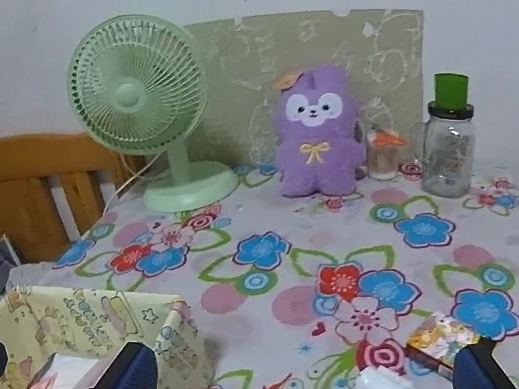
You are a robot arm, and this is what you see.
Prompt: Should a centred tool travel towards or away from the right side of the frame to grab the colourful small box @ column 441, row 337?
Response: Towards.

Prompt: For the shortest reach from an image edge to the pale yellow fabric box @ column 88, row 320, should the arm enter from the left or right edge?
Response: Left.

Prompt: If the camera wanted to lean toward the pale yellow fabric box @ column 88, row 320, which way would it lean, left or right?
Response: Left.

Prompt: To slide the colourful small box @ column 441, row 337 toward the centre of the photo, which side of it should I push, right or left?
Response: Right.

